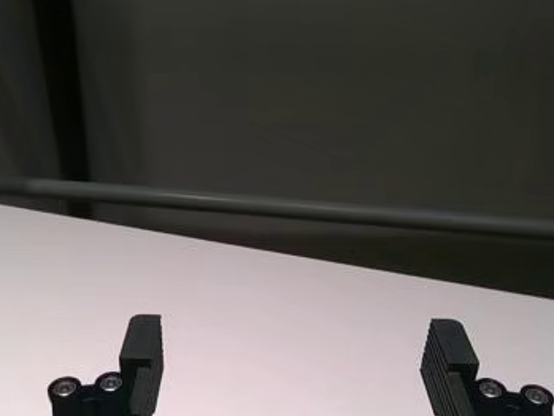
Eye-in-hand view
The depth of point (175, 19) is 839 millimeters.
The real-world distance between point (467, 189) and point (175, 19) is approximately 463 millimeters.
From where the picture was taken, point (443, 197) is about 907 millimeters away.
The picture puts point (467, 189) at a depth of 897 millimeters.
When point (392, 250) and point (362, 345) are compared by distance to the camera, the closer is point (362, 345).
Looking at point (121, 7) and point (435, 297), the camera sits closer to point (435, 297).
